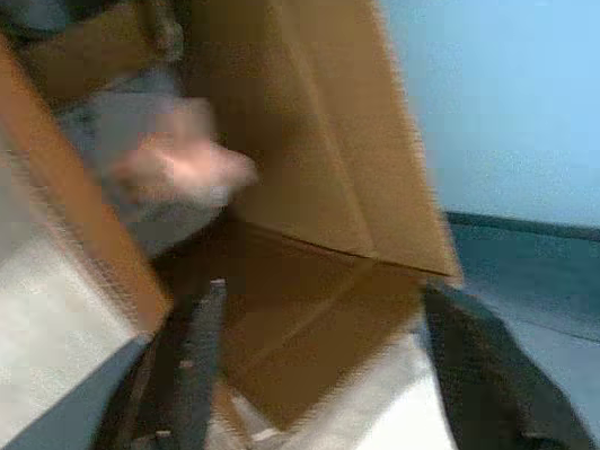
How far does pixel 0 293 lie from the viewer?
0.477 meters

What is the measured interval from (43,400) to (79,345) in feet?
0.240

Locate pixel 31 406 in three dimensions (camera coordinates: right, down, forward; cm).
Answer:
(-30.9, 20.9, 50.5)

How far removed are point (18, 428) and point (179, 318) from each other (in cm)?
55.3

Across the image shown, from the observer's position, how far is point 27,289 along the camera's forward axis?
490 millimetres

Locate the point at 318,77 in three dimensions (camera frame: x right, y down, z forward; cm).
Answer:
(1.3, -10.6, 32.9)

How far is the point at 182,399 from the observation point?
0.072 m

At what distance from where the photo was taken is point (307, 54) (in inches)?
12.88

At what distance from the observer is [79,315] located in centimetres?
51.9

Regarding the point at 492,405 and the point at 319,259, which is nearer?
the point at 492,405

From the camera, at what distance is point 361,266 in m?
0.390

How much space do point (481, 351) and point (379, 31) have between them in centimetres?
23.6

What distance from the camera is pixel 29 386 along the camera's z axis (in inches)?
19.78

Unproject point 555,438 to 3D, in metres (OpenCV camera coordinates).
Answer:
(0.037, 0.031, 0.067)

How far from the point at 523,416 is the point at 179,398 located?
54 mm

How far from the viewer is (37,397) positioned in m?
0.507

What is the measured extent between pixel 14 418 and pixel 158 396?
1.830 feet

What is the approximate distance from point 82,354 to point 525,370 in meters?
0.552

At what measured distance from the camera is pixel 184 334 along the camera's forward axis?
83 millimetres

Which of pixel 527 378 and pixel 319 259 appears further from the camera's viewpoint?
pixel 319 259
